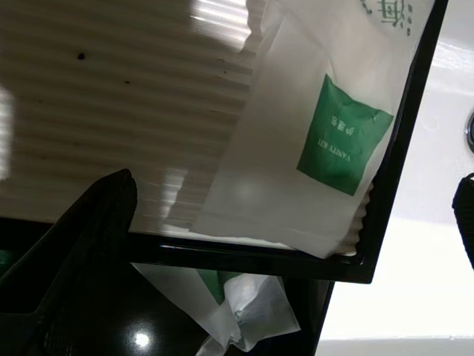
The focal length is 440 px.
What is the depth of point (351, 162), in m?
0.153
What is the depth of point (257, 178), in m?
0.148
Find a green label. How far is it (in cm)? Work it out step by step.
Pixel: (350, 125)
Opposite edges: (316, 180), (357, 101)
Size in pixels = √((357 − 316)² + (180 − 101)²) = 89 px
True size ≈ 3.1 cm
Depth = focal length × true size / size in pixels = 440 × 3.1 / 89 = 15.3 cm
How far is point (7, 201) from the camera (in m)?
0.130
